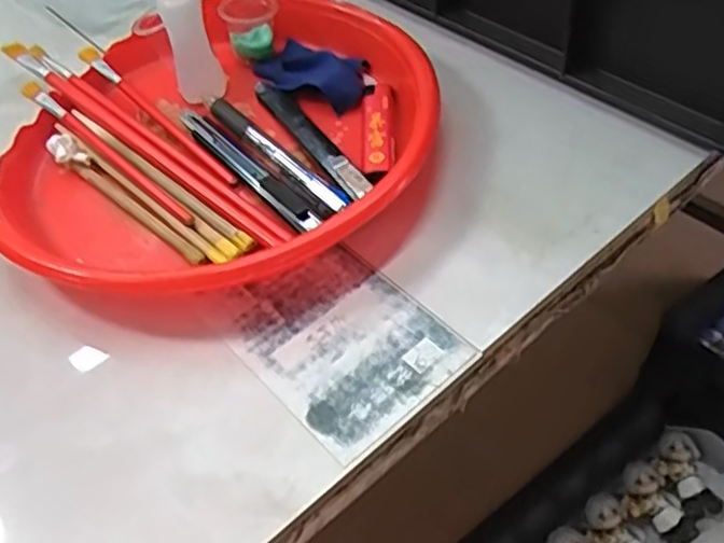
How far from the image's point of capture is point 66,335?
344 millimetres

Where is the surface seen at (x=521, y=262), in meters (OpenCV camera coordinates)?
(0.079, -0.005, 0.352)

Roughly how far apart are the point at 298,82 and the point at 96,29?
0.664ft

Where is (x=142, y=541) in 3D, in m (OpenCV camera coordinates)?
(-0.086, 0.105, 0.277)

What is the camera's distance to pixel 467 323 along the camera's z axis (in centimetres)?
32.8

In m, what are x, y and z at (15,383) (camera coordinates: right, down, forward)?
(-0.159, 0.051, 0.326)

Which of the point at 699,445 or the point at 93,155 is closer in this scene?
the point at 93,155

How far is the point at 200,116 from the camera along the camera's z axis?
428 millimetres

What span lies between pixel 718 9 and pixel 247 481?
0.32 meters

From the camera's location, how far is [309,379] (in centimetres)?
31.8

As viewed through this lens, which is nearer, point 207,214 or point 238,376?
point 238,376

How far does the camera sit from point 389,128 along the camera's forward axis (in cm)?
40.6

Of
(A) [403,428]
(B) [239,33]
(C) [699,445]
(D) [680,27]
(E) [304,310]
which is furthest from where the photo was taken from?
(C) [699,445]

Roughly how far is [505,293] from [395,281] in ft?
0.17

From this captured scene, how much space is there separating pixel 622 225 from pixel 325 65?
0.21 m

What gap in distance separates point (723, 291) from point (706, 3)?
2.354ft

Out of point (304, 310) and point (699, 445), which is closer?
point (304, 310)

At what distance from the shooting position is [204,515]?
0.28 m

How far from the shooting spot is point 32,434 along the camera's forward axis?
1.018 ft

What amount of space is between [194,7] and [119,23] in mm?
154

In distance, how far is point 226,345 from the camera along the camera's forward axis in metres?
0.34

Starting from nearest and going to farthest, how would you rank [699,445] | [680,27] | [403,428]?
[403,428] < [680,27] < [699,445]

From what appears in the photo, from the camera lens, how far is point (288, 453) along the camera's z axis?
29.5 centimetres
